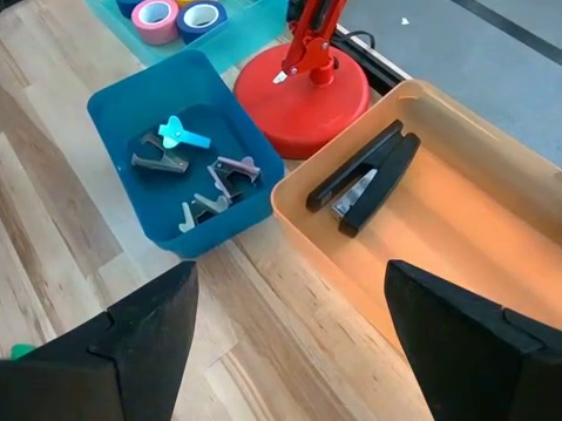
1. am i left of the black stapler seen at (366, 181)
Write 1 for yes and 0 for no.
1
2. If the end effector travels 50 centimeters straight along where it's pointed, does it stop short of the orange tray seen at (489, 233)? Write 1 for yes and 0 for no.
0
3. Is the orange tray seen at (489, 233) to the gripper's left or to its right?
right
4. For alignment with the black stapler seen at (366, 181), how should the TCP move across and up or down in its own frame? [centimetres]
right 8.4 centimeters, down 4.1 centimeters
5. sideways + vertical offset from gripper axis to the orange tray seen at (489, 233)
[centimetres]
right 19.4 centimeters, down 8.3 centimeters
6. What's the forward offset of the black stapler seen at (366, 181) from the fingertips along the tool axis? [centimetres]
23.8 centimeters
